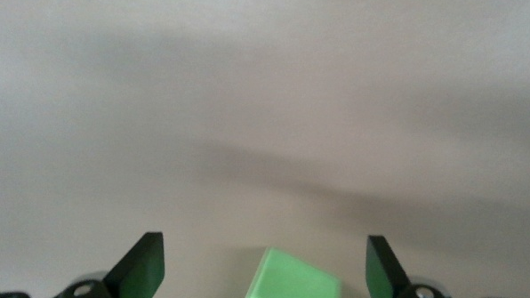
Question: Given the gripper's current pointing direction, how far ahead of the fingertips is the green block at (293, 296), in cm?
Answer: The green block at (293, 296) is 6.8 centimetres ahead.

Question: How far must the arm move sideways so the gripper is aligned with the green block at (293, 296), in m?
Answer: 0.015 metres to the right, approximately.

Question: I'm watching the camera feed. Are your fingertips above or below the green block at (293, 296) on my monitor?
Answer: The fingertips appear above the green block at (293, 296) in the picture.

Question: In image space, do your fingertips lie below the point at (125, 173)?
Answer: Yes.

